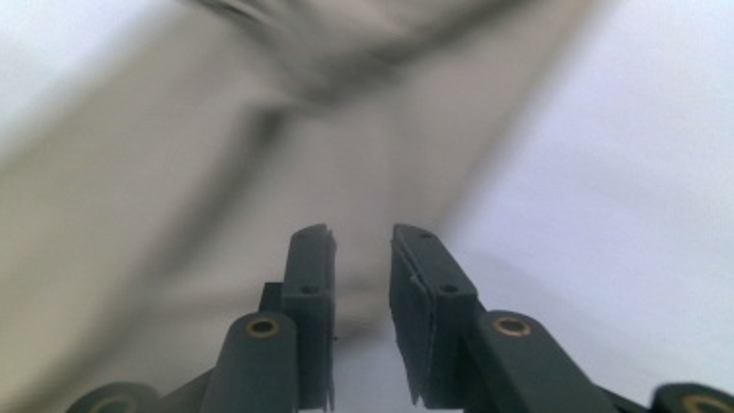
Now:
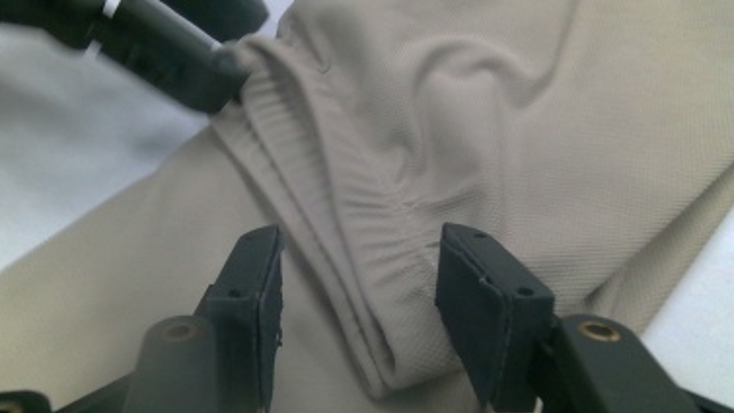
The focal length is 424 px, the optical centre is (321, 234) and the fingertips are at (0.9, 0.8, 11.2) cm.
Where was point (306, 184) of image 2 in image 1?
[298, 20]
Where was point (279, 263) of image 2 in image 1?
[306, 39]
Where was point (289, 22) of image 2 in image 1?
out of view
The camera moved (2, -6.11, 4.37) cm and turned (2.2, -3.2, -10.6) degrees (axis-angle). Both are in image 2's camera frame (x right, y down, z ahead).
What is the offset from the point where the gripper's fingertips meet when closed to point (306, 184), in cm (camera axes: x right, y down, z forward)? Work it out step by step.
Match in image 1: (298, 20)
Lens distortion: small
Corrected for the turn = (298, 20) rotated by (-2.2, 3.2, 10.6) degrees = (359, 41)
Parallax in y = 41 - 184 = -143 px
Pixels from centre = 41 - 234 = -193 px
Depth = (focal length * move down - pixels from centre * move ahead) / parallax = (424 * (-6.11) - (-193) * 4.37) / (-143) = (-2590.64 - (-843.41)) / (-143) = -1747.23 / (-143) = 12.2 cm
Right of the camera = (x - centre x) * depth / focal length = (306 - 321) * 12.2 / 424 = -0.4 cm
Down from the camera = (y - centre y) * depth / focal length = (184 - 234) * 12.2 / 424 = -1.4 cm
Offset = (right, down, depth) - fingertips = (-0.4, -1.4, 12.2) - (0.9, 0.8, 11.2) = (-1.3, -2.2, 1.0) cm
Would the fingertips close on that exact spot? no
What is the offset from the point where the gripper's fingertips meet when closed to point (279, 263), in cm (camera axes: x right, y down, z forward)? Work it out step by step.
Match in image 1: (306, 39)
Lens distortion: small
Corrected for the turn = (306, 39) rotated by (-2.2, 3.2, 10.6) degrees = (364, 61)
Parallax in y = 61 - 263 = -202 px
Pixels from centre = 61 - 234 = -173 px
Depth = (focal length * move down - pixels from centre * move ahead) / parallax = (424 * (-6.11) - (-173) * 4.37) / (-202) = (-2590.64 - (-756.01)) / (-202) = -1834.63 / (-202) = 9.1 cm
Right of the camera = (x - centre x) * depth / focal length = (279 - 321) * 9.1 / 424 = -0.9 cm
Down from the camera = (y - centre y) * depth / focal length = (263 - 234) * 9.1 / 424 = 0.6 cm
Offset = (right, down, depth) - fingertips = (-0.9, 0.6, 9.1) - (0.9, 0.8, 11.2) = (-1.8, -0.2, -2.1) cm
Would the fingertips close on that exact spot? yes
